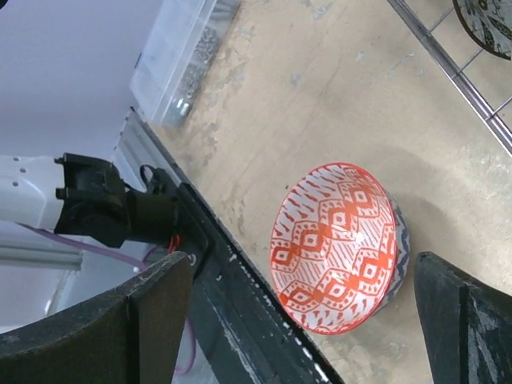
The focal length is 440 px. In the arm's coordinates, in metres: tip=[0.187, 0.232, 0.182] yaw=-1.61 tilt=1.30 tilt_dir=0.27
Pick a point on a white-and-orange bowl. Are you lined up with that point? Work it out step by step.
White-and-orange bowl: at (338, 242)
Going straight down, the gripper lands at: (511, 291)
Gap right in the image: about -0.125 m
Gap up in the image: about 0.047 m
Image right, in the arm's axes = (cos(yaw), sin(yaw)) = (cos(-1.61), sin(-1.61)) = (-0.039, -0.999)
Image up, in the arm's axes = (-sin(yaw), cos(yaw)) = (0.999, -0.039)
Move = gap right * image right + gap up * image up = -0.125 * (-0.039, -0.999) + 0.047 * (0.999, -0.039) = (0.052, 0.123) m
Target = tip + move = (0.187, 0.232) + (0.052, 0.123) = (0.239, 0.355) m
Length of the move = sqrt(0.052^2 + 0.123^2) = 0.134 m
Lined up (within 0.02 m)? 0.134 >= 0.02, so no
